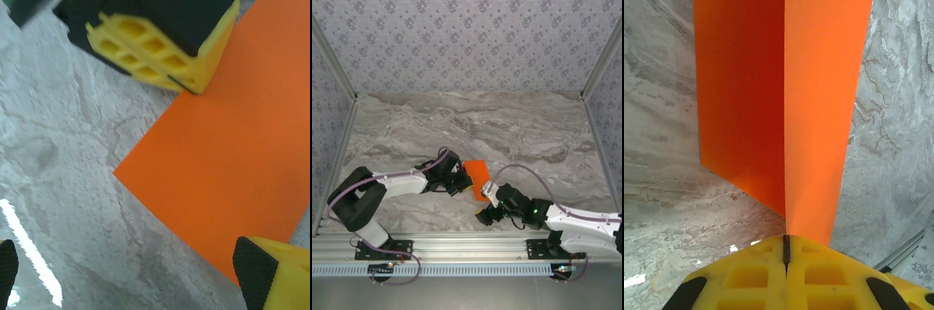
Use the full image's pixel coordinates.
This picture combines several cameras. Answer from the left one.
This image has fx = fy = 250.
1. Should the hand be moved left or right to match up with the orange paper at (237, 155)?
It's right for the orange paper at (237, 155).
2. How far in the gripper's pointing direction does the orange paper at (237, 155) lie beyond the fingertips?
6.1 cm ahead.
